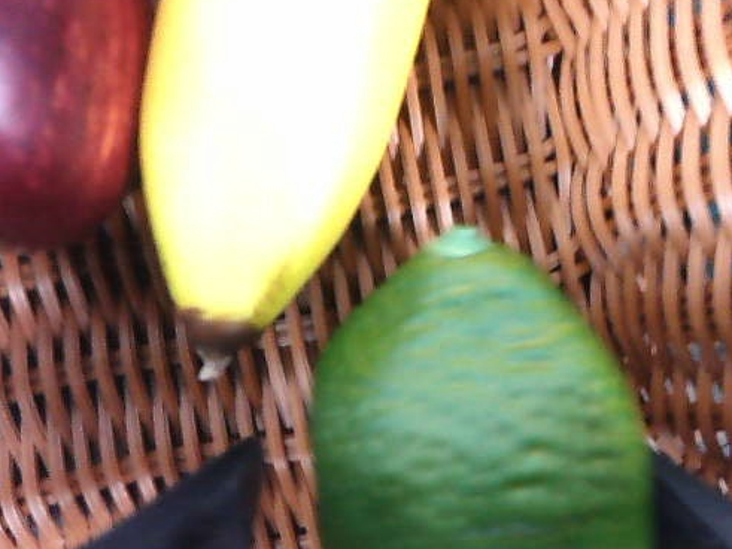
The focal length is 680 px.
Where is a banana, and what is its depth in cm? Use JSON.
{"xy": [272, 111], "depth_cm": 9.8}
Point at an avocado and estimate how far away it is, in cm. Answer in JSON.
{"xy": [480, 452], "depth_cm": 8.9}
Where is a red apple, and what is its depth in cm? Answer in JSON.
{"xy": [33, 82], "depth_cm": 9.0}
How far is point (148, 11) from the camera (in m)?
0.106
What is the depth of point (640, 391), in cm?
13.7
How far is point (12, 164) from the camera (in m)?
0.094
